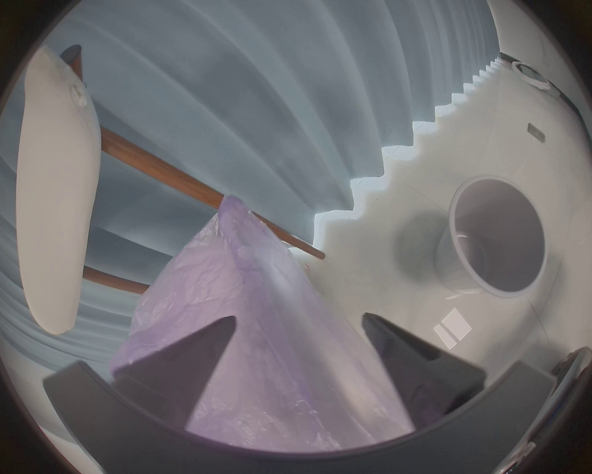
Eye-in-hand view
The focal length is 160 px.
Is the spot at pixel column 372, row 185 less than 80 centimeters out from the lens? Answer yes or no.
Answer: Yes
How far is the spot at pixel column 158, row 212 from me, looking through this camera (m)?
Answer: Around 0.292 meters.
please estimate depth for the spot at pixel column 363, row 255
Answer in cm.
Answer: Around 50.1 centimeters.
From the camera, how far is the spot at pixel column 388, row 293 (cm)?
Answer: 41.8 centimeters.
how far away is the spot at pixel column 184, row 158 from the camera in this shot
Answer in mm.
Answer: Roughly 212 millimeters.
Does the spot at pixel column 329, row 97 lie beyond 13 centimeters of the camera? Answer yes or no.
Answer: Yes
